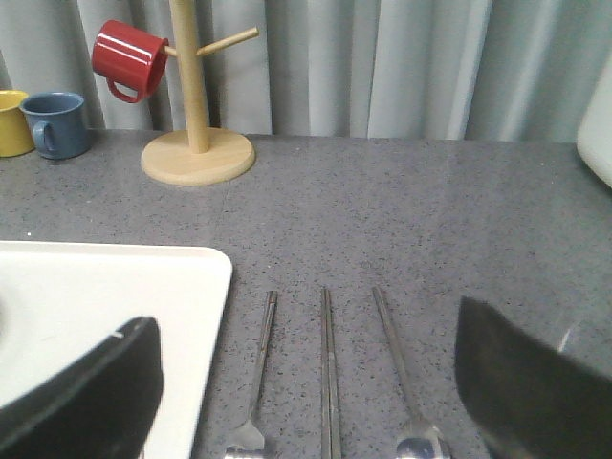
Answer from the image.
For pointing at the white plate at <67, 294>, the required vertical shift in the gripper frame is down.
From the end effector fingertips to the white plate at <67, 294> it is 15 in.
